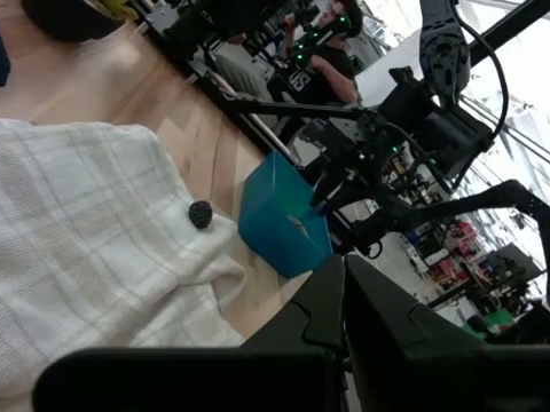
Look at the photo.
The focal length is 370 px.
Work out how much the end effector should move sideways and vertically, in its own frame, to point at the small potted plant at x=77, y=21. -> left 10.4 in, then up 4.4 in
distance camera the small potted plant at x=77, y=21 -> 15.3 in
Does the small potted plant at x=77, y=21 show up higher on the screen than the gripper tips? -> yes
